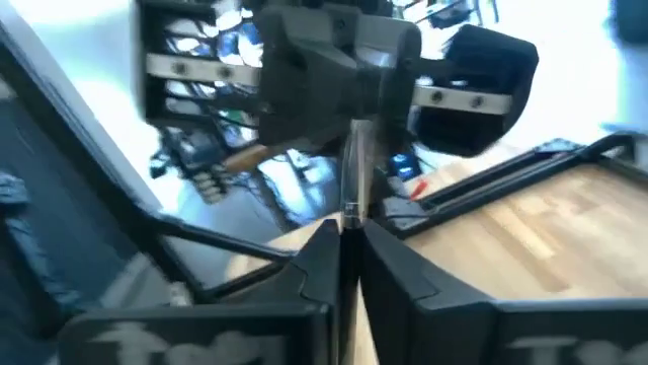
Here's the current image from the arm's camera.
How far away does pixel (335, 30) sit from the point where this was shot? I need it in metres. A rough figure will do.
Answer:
0.12 metres
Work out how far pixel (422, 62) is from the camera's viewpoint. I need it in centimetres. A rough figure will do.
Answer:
14 centimetres
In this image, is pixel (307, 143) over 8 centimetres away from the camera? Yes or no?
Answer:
yes
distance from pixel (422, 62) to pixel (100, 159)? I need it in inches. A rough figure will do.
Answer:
20 inches
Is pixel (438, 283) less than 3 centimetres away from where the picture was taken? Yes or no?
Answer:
no
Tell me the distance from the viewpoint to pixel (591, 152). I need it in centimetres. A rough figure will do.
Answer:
54 centimetres
